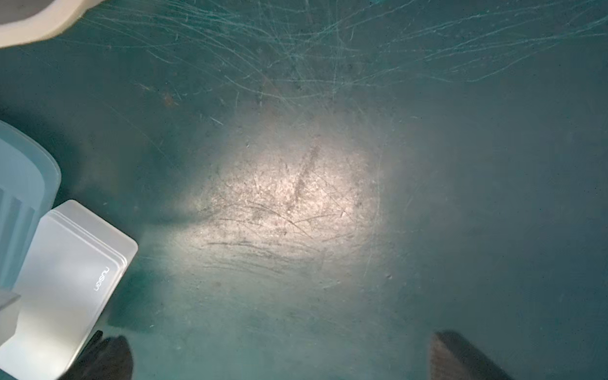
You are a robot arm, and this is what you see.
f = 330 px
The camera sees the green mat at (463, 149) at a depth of 21.2 cm.
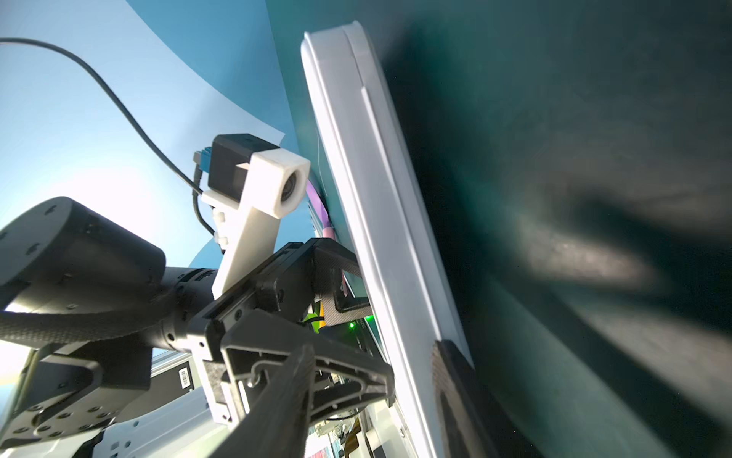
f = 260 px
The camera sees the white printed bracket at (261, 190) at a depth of 13.8 cm.
